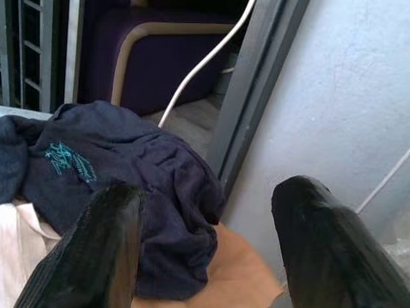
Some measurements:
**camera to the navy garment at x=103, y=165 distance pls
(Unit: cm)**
~29 centimetres.

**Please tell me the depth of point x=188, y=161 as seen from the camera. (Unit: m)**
~0.30 metres.

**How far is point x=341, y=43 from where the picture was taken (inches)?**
~27 inches.

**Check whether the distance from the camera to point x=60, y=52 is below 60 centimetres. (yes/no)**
No.

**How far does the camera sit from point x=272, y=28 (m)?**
~0.69 metres.

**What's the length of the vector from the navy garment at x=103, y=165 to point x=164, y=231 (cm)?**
~8 centimetres.

